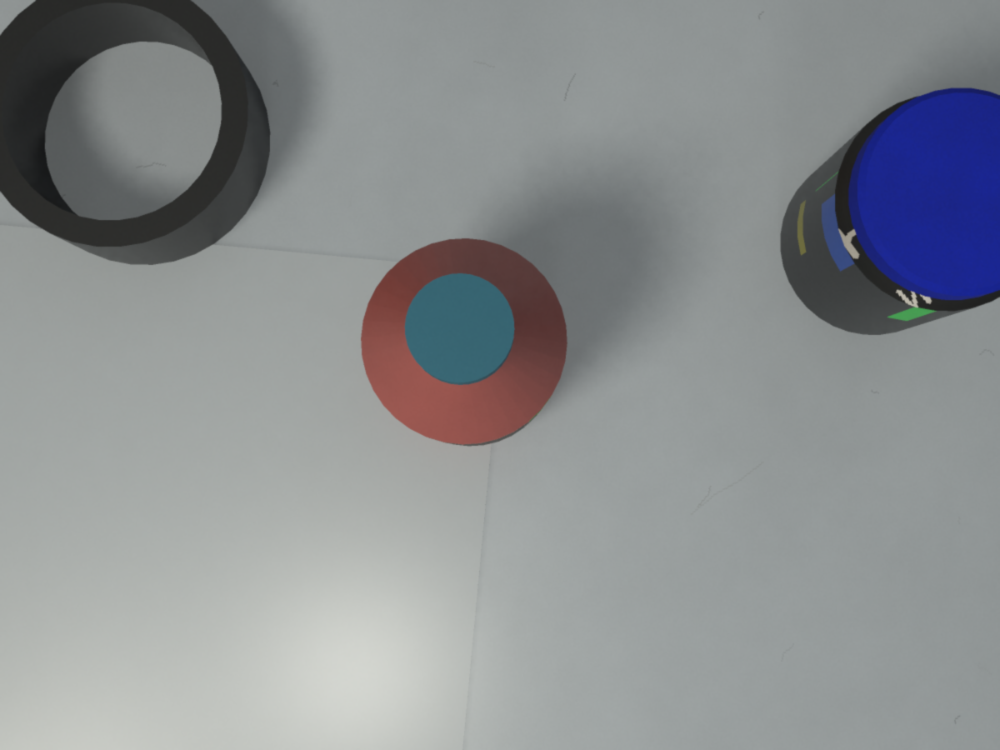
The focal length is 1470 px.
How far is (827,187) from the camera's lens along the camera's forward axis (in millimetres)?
470

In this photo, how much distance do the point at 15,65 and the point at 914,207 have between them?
30.6 cm

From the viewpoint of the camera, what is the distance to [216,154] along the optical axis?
507 mm

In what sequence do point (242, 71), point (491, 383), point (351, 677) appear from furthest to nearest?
1. point (351, 677)
2. point (242, 71)
3. point (491, 383)

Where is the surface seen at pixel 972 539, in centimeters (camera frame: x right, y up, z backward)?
(17.6, -6.1, -54.8)

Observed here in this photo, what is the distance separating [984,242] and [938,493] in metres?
0.14

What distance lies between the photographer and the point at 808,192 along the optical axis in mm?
507

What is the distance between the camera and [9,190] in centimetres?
50.6

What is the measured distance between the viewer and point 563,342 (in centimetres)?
44.5

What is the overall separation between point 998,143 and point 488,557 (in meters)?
0.23

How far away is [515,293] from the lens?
0.43 metres

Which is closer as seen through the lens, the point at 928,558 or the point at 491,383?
the point at 491,383

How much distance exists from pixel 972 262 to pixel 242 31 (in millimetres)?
284

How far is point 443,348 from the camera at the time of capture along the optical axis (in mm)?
402

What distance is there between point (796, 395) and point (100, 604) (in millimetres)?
271

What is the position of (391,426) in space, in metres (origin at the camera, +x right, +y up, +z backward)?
(-0.041, -0.019, -0.549)

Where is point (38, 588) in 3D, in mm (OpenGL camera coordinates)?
(-171, -79, -547)

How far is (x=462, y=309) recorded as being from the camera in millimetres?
402

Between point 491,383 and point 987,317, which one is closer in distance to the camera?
point 491,383

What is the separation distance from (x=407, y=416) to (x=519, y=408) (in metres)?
0.03

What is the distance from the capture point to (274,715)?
1.784 ft

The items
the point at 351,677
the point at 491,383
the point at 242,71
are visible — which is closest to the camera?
the point at 491,383
